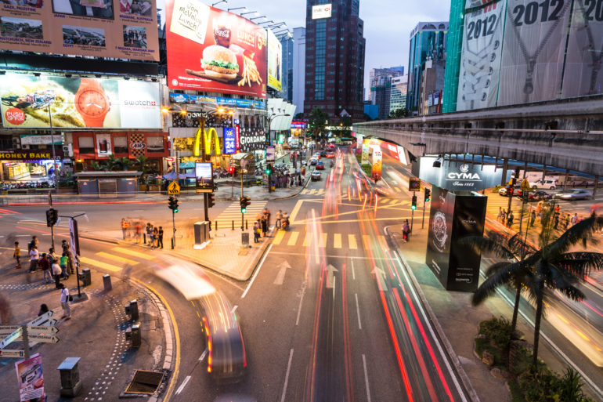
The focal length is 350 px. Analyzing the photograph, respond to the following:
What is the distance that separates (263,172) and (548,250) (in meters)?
55.0

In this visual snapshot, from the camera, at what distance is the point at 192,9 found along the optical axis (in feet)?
178

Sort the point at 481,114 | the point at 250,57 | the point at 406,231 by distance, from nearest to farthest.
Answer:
1. the point at 481,114
2. the point at 406,231
3. the point at 250,57

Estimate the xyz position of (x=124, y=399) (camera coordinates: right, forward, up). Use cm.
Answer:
(-539, 1068, -605)

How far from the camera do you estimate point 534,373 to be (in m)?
10.6

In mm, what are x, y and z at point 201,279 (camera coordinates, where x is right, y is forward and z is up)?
(-5596, 19594, -4389)

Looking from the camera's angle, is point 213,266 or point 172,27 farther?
point 172,27

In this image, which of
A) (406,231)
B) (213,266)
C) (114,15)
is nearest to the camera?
(213,266)

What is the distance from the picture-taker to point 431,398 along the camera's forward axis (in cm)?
1089

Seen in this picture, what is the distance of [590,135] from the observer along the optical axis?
32.5ft

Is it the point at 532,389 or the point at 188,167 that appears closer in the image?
the point at 532,389

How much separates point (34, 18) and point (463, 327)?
2380 inches

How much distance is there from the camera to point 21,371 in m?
8.82

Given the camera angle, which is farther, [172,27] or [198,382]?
[172,27]

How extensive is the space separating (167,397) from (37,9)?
56.5 m

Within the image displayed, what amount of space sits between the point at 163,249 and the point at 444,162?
1961 centimetres

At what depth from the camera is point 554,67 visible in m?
33.4

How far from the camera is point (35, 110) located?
47.8 meters

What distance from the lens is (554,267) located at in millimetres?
10227

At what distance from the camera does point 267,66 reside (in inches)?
3041

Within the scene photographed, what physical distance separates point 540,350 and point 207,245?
65.5ft

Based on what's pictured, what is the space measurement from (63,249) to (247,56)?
53.5m

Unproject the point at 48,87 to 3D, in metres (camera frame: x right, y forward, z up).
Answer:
(-34.56, 47.84, 15.54)
